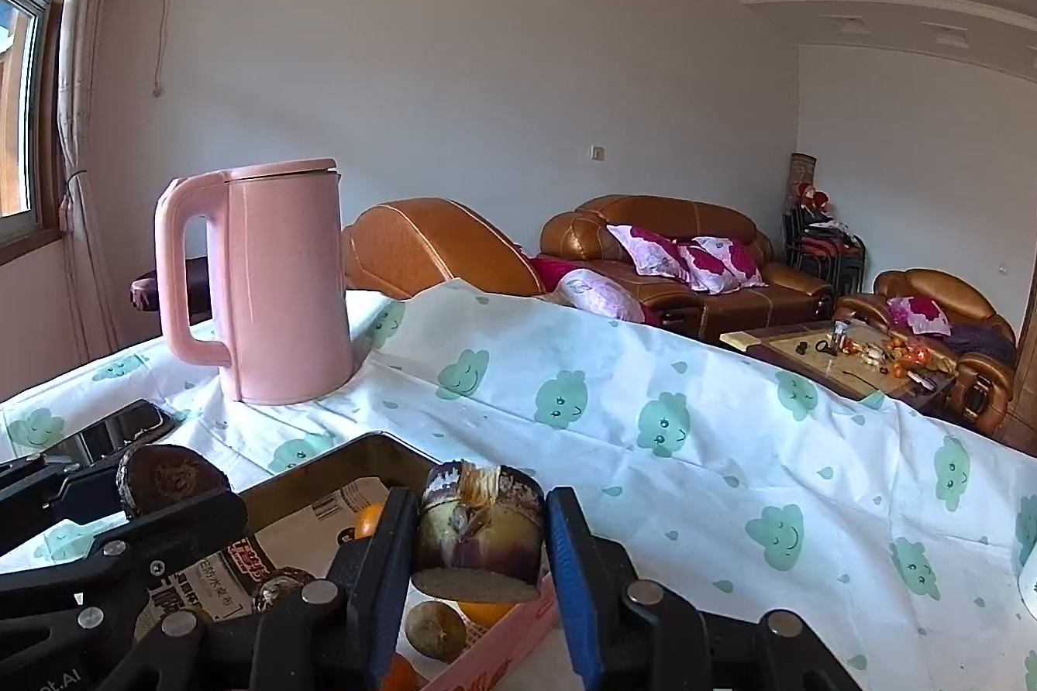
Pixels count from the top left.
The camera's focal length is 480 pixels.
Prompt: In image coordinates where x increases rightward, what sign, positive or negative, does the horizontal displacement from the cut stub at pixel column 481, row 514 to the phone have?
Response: Negative

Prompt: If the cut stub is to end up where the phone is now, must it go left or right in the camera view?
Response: Left

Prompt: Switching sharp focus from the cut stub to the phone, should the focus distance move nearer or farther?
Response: Farther

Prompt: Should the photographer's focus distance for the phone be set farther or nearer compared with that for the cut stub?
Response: Farther

